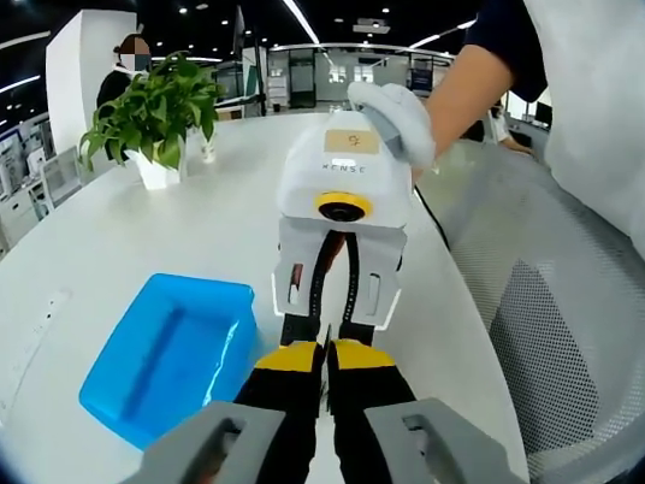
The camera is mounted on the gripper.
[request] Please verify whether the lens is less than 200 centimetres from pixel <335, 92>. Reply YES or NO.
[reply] NO
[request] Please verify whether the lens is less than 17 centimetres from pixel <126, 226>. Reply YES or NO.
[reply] NO
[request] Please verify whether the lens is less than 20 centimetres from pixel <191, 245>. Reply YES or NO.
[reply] NO
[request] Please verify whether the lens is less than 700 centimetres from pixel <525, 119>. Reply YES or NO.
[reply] YES
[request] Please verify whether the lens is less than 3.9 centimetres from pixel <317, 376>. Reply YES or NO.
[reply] NO
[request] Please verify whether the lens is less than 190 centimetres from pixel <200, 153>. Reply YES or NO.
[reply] YES
